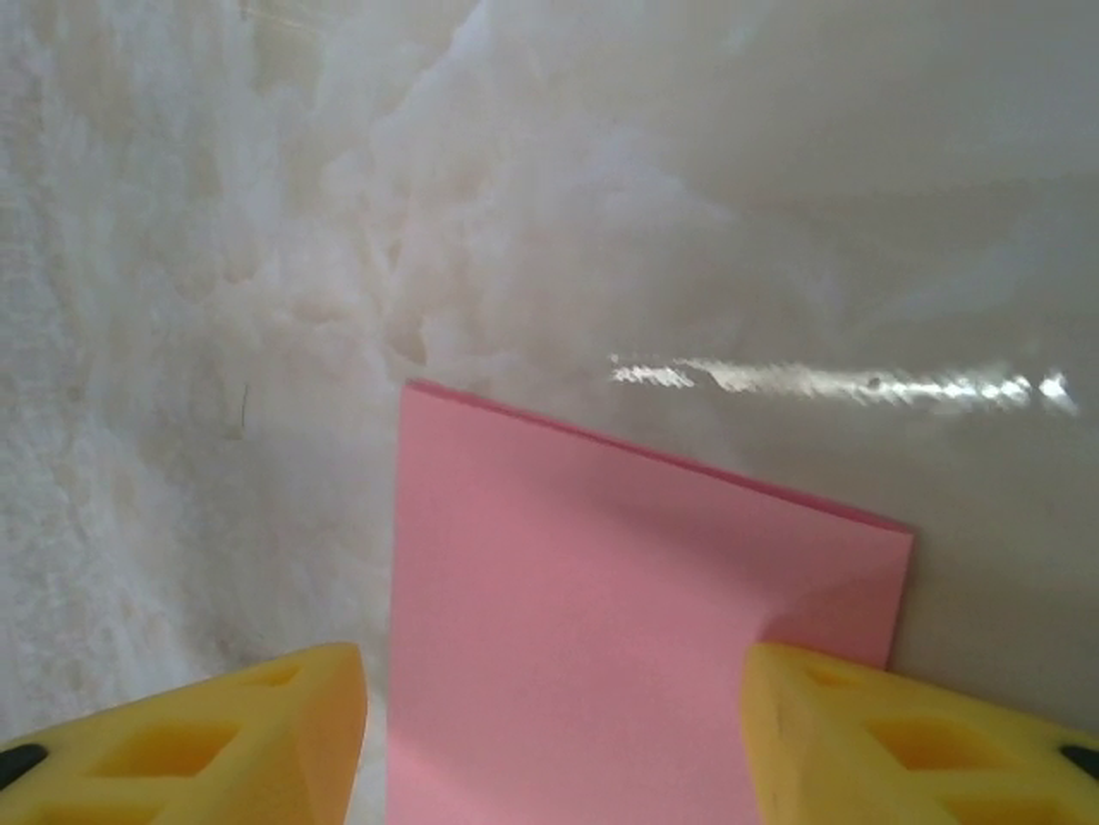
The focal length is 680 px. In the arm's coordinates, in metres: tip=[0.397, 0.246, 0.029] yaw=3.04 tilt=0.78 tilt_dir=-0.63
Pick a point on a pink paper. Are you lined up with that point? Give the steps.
Pink paper: at (589, 583)
Spot straight below the gripper: (630, 633)
Offset right in the picture ≈ -0.008 m
Offset up in the picture ≈ 0.006 m
Picture right, in the arm's axes = (cos(yaw), sin(yaw)) = (cos(3.04), sin(3.04)) = (-0.995, 0.101)
Picture up, in the arm's axes = (-sin(yaw), cos(yaw)) = (-0.101, -0.995)
Move = offset right × picture right + offset up × picture up = -0.008 × (-0.995, 0.101) + 0.006 × (-0.101, -0.995) = (0.007, -0.007) m
Target = tip + move = (0.397, 0.246) + (0.007, -0.007) = (0.404, 0.239) m
Distance to move = √(0.007² + (-0.007)²) = 0.010 m
Lined up (within 0.02 m)? 0.010 < 0.02, so yes
